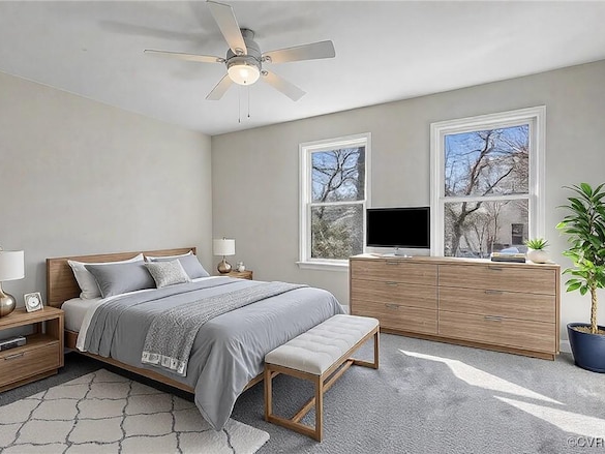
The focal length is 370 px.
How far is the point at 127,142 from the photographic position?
14.7 feet

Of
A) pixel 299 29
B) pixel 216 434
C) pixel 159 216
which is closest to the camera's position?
pixel 216 434

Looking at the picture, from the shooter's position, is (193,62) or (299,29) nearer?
(299,29)

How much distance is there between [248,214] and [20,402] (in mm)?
3381

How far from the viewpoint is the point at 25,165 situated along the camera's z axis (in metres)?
3.54

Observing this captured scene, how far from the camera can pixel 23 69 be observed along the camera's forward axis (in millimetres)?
3352

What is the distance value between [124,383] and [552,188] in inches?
167

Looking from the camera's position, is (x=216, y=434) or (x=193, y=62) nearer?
(x=216, y=434)

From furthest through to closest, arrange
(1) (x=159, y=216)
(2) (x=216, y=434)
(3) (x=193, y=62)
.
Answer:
(1) (x=159, y=216), (3) (x=193, y=62), (2) (x=216, y=434)

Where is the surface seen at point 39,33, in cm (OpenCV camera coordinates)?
(-197, -145, 278)

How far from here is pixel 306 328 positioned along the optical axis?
303 cm

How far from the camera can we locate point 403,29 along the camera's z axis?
9.17ft

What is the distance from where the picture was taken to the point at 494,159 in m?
4.01

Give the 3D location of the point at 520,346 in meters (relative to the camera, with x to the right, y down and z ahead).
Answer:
(2.02, 1.11, 3.43)

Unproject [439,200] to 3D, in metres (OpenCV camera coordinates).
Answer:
(1.55, -0.30, 4.22)

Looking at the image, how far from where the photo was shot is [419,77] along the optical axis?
3662 millimetres

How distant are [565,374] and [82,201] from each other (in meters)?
4.90

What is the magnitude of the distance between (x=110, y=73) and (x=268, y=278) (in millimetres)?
3154

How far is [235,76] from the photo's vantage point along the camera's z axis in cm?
273

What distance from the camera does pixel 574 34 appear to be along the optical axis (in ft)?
9.60

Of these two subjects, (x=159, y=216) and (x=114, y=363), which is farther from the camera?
(x=159, y=216)

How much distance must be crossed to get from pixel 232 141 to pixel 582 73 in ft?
14.0

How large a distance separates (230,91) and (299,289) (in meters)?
2.23
